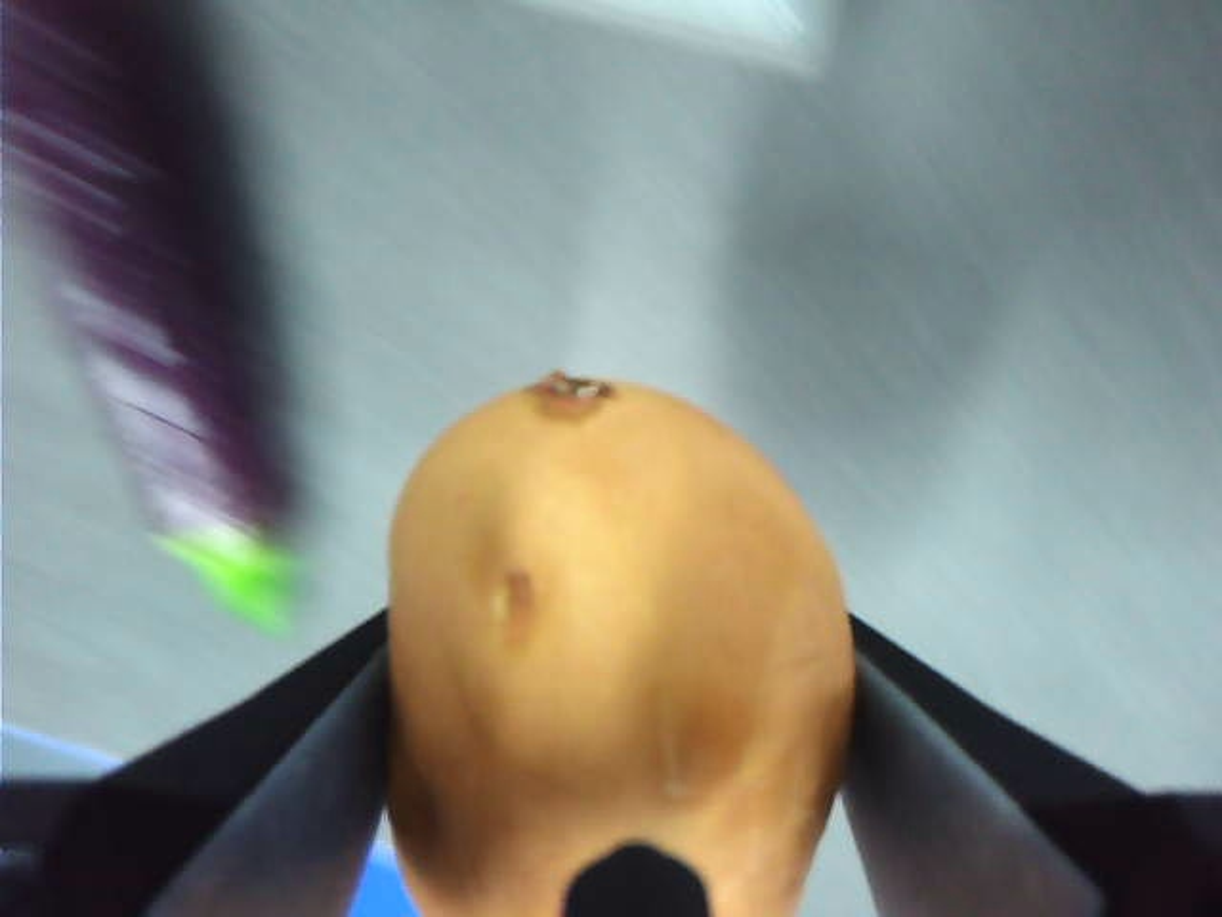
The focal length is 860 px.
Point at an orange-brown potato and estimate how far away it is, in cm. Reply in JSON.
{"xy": [621, 644], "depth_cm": 8.3}
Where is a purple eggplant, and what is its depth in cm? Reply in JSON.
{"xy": [107, 134], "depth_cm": 20.4}
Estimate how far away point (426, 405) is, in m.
0.24
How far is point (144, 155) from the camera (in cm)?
20.8
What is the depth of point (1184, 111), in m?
0.20
